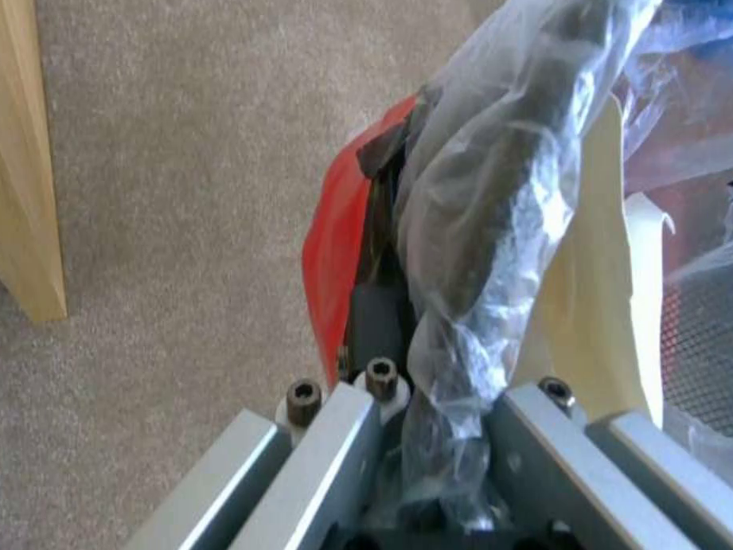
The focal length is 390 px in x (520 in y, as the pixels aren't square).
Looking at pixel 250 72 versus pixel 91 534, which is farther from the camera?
pixel 250 72

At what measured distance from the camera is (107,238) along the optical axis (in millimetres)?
348

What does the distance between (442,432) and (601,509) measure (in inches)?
1.26

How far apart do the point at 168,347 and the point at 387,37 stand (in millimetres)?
478

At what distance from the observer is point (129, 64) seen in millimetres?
385

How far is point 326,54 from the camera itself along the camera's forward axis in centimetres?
53.5

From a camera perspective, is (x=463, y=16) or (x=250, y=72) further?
(x=463, y=16)

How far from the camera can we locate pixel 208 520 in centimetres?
6.5

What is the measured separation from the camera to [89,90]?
14.56 inches

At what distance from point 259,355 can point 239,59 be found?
26.0cm

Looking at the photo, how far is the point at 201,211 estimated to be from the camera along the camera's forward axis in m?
0.394

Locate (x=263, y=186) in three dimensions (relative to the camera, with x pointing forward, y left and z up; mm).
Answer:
(439, 117, 75)

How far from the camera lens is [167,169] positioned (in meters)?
0.382

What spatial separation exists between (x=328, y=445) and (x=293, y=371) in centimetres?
35.2

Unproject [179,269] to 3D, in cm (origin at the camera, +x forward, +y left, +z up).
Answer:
(37.0, 17.9, 0.4)

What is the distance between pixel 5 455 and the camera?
27.8cm

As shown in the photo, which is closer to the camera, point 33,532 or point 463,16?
point 33,532
